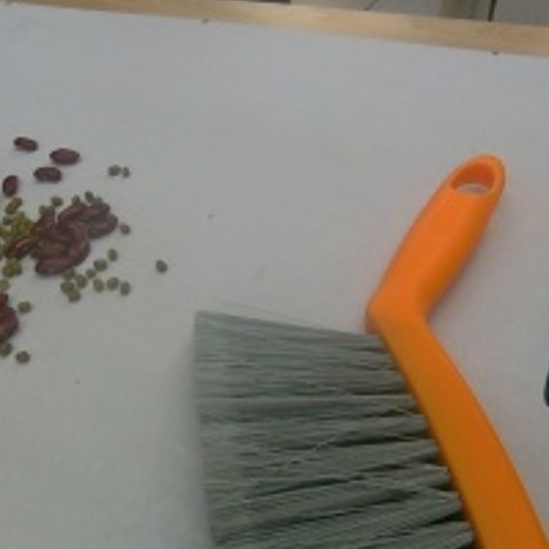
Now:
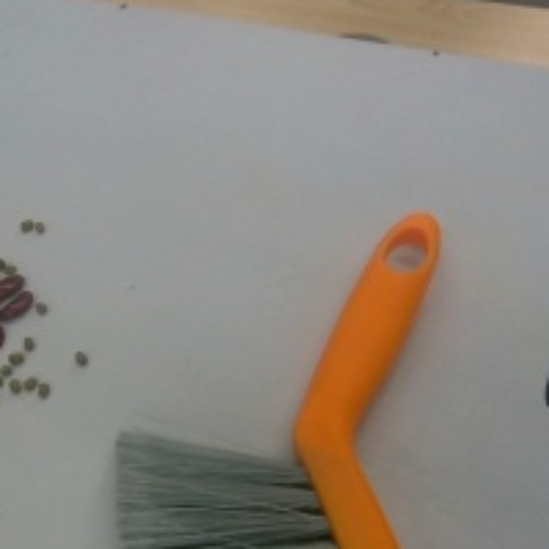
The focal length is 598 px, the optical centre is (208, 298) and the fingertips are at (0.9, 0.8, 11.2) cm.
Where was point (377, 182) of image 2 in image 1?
[442, 140]
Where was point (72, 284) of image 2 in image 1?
[155, 211]
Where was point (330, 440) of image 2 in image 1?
[404, 317]
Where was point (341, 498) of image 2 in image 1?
[416, 360]
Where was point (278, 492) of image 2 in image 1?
[353, 359]
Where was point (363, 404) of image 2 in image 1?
[436, 294]
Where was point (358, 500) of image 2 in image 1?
[433, 355]
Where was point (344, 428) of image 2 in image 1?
[418, 310]
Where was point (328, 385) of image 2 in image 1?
[401, 275]
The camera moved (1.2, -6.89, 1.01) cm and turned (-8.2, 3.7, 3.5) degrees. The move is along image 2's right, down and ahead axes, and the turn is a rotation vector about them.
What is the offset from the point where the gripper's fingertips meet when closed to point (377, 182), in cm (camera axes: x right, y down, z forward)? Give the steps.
Same point in image 1: (442, 140)
Lens distortion: small
With the camera's turn undone = (442, 140) rotated by (8.2, -3.7, -3.5) degrees = (396, 36)
Parallax in y = 36 - 182 = -146 px
Pixels from centre = 36 - 298 = -262 px
Depth = (focal length × move down - pixels from centre × move ahead) / parallax = (598 × (-6.89) - (-262) × 1.01) / (-146) = (-4120.22 - (-264.62)) / (-146) = -3855.6 / (-146) = 26.4 cm
Right of the camera = (x - centre x) × depth / focal length = (377 - 208) × 26.4 / 598 = 7.5 cm
Down from the camera = (y - centre y) × depth / focal length = (182 - 298) × 26.4 / 598 = -5.1 cm
Offset = (right, down, depth) - fingertips = (7.5, -5.1, 26.4) - (0.9, 0.8, 11.2) = (6.6, -5.9, 15.2) cm
Is that point where the fingertips would close? no
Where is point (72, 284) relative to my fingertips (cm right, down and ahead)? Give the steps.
Same point in image 1: (155, 211)
Lens distortion: small
With the camera's turn undone = (155, 211) rotated by (8.2, -3.7, -3.5) degrees = (105, 125)
Parallax in y = 125 - 284 = -159 px
Pixels from centre = 125 - 298 = -173 px
Depth = (focal length × move down - pixels from centre × move ahead) / parallax = (598 × (-6.89) - (-173) × 1.01) / (-159) = (-4120.22 - (-174.73)) / (-159) = -3945.49 / (-159) = 24.8 cm
Right of the camera = (x - centre x) × depth / focal length = (72 - 208) × 24.8 / 598 = -5.6 cm
Down from the camera = (y - centre y) × depth / focal length = (284 - 298) × 24.8 / 598 = -0.6 cm
Offset = (right, down, depth) - fingertips = (-5.6, -0.6, 24.8) - (0.9, 0.8, 11.2) = (-6.5, -1.4, 13.6) cm
Is that point where the fingertips would close? no
